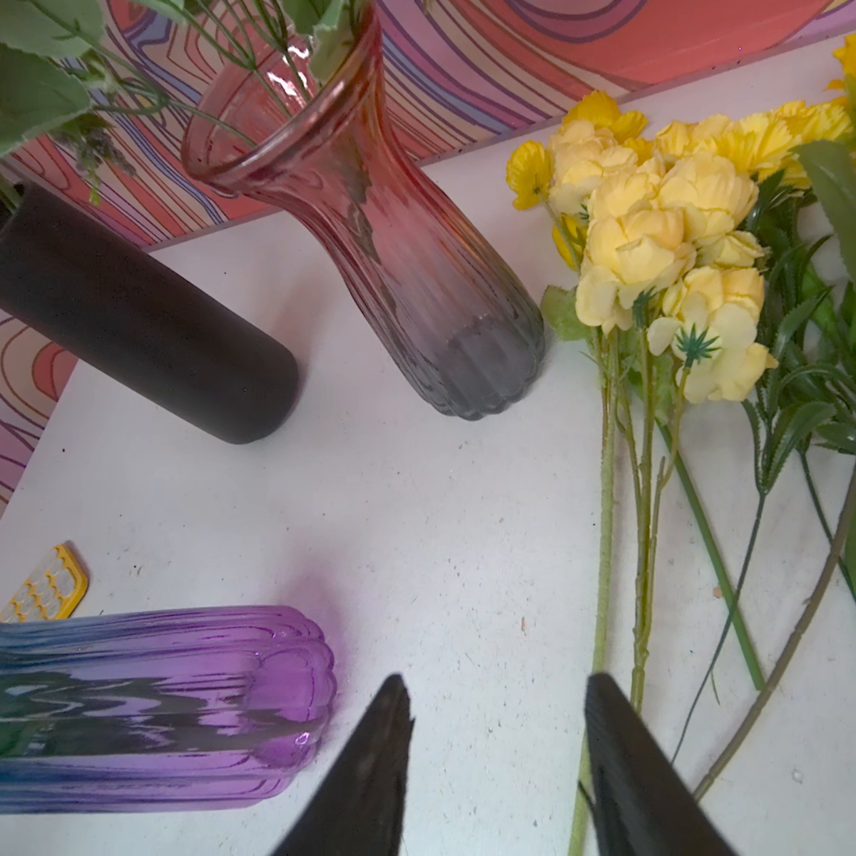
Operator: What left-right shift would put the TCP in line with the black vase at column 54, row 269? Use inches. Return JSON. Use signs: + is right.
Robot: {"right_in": -11.2}
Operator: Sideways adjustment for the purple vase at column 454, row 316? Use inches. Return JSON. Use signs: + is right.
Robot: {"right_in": -1.0}
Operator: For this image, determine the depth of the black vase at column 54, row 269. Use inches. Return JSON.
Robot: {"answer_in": 12.1}
